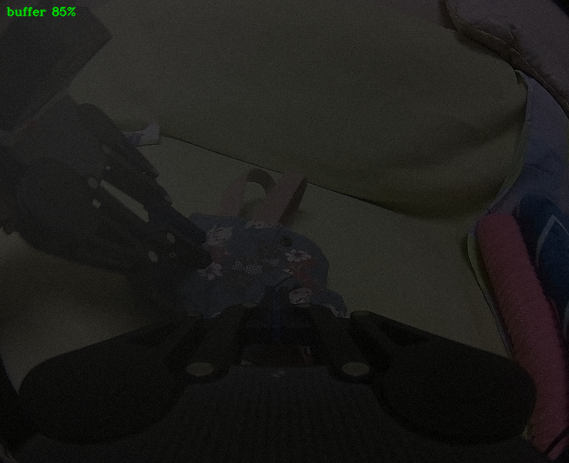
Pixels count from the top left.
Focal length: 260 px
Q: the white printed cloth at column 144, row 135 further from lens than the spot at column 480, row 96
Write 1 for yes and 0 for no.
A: 1
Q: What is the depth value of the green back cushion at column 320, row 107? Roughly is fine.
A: Close to 43 centimeters.
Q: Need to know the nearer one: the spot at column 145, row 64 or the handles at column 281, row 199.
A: The closer one is the handles at column 281, row 199.
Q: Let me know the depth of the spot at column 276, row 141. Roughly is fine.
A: Somewhere near 48 centimeters.
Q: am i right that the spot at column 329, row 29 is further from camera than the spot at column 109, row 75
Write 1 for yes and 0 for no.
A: 0
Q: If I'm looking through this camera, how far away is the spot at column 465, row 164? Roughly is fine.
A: It's roughly 38 centimeters from the lens.
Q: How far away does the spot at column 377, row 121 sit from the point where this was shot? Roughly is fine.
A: 41 centimeters, roughly.
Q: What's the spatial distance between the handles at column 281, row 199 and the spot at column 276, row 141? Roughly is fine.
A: I'd say 22 centimeters.
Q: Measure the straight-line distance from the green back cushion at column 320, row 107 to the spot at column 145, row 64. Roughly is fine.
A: roughly 48 centimeters
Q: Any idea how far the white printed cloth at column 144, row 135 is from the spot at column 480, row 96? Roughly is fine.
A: It comes to 69 centimeters.
